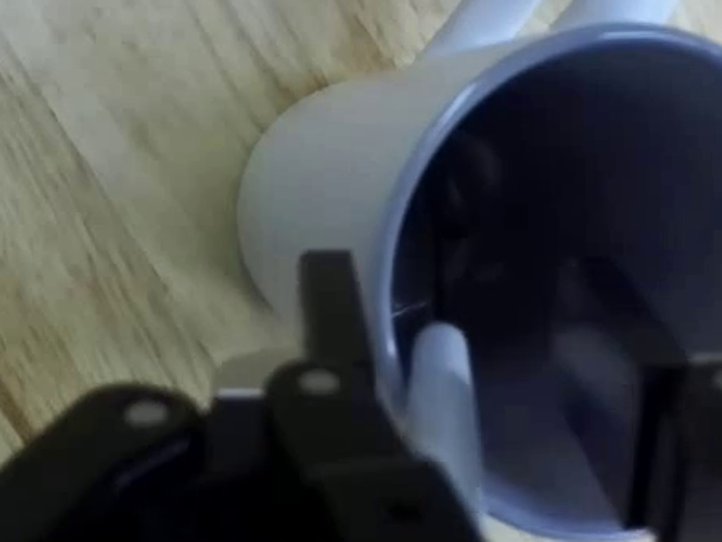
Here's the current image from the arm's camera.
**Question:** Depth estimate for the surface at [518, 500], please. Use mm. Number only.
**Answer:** 201

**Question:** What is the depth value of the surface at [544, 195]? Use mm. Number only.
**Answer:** 285

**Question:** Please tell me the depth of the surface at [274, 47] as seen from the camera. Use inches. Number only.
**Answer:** 11.8

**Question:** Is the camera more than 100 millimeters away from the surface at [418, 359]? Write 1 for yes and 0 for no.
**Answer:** 1

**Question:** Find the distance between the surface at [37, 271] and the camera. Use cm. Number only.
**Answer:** 28.9

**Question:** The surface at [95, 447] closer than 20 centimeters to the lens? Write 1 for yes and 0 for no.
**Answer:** 1

